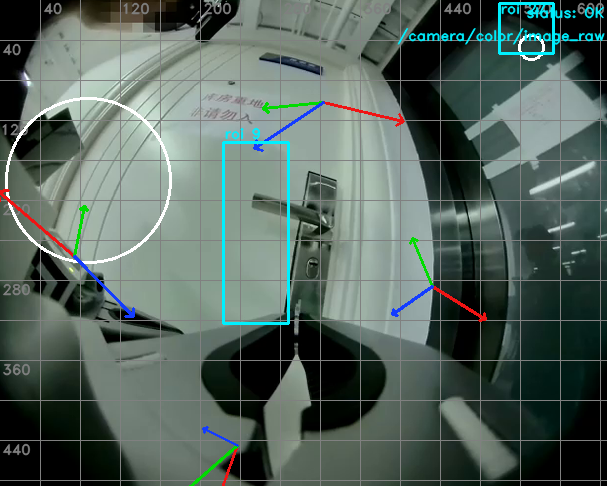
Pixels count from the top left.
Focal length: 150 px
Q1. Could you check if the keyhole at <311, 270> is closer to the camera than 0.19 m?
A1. no

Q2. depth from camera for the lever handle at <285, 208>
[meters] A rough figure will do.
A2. 0.21 m

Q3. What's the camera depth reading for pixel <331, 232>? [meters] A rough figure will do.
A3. 0.28 m

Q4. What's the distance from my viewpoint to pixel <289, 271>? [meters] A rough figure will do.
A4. 0.27 m

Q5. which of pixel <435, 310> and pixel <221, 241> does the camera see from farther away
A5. pixel <435, 310>

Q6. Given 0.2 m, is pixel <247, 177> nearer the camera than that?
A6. no

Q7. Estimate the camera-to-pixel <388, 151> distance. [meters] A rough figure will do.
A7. 0.34 m

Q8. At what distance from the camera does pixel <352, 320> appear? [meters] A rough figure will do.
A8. 0.24 m

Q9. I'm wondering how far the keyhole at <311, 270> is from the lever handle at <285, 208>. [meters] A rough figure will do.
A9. 0.12 m

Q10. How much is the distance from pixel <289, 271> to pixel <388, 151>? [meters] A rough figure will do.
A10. 0.41 m

